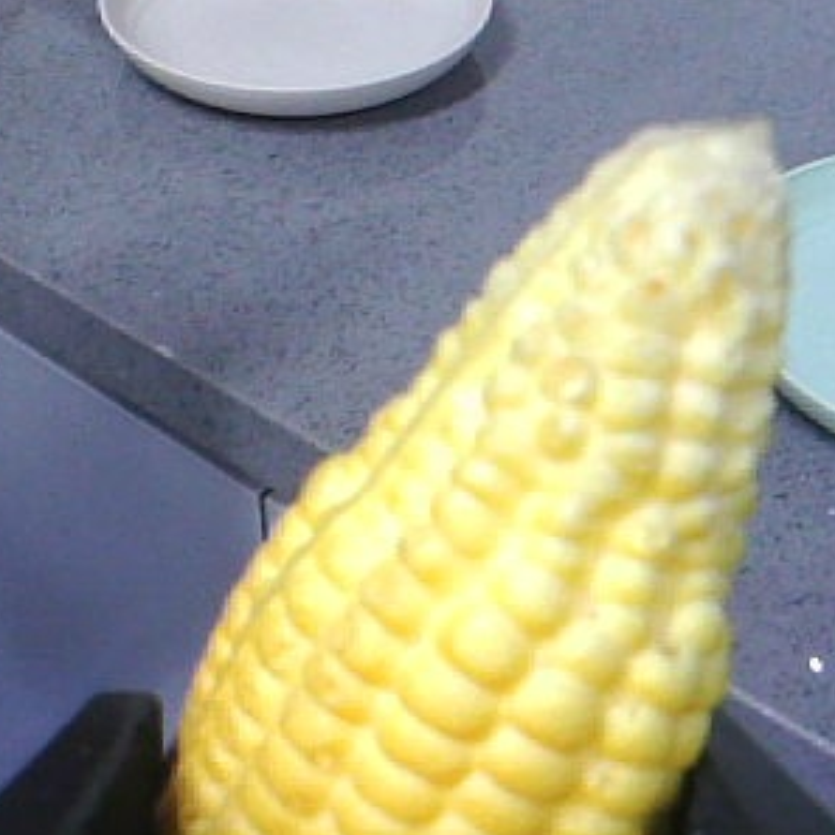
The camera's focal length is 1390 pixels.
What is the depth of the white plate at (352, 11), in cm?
73.2
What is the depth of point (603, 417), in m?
0.09
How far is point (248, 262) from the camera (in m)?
0.61
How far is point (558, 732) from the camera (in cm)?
9.2
